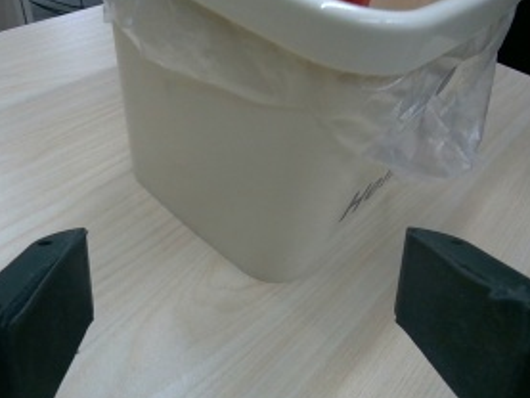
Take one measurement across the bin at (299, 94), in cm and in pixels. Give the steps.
Actual span ≈ 18.3 cm
Opposite edges: (129, 137), (479, 137)
Apparent span = 479 - 129 = 350 px
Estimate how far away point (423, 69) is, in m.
0.137
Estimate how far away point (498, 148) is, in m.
0.343
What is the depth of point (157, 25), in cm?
16.6
